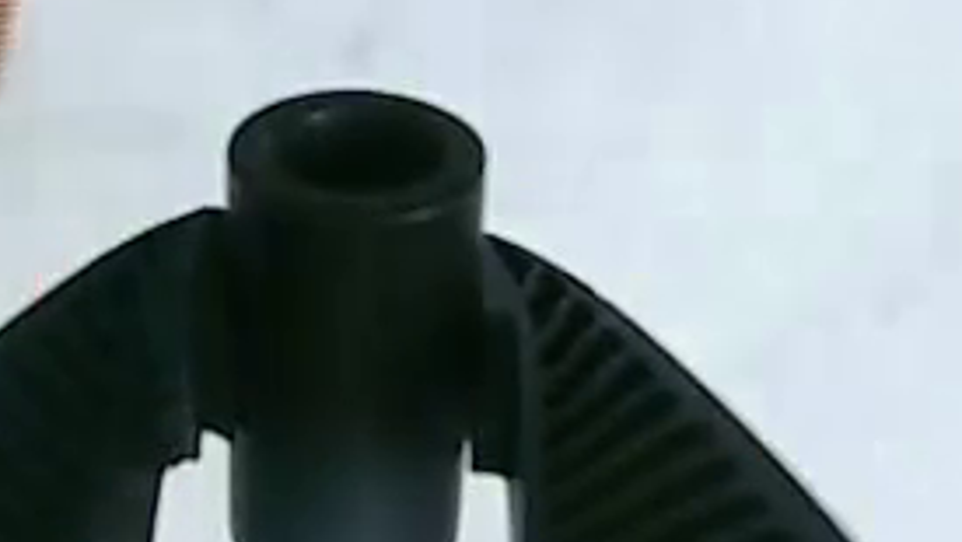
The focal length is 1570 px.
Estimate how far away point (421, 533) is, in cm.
13.2
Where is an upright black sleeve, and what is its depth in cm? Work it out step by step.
Position in the image: (355, 330)
Edge pixels: (230, 342), (489, 354)
Size in the image = √((489 − 230)² + (354 − 342)²) = 259 px
Real size ≈ 2.1 cm
Distance from the camera = focal length × real size / size in the image = 1570 × 2.1 / 259 = 12.7 cm
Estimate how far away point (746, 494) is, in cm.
10.0
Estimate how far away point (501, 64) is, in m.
0.25
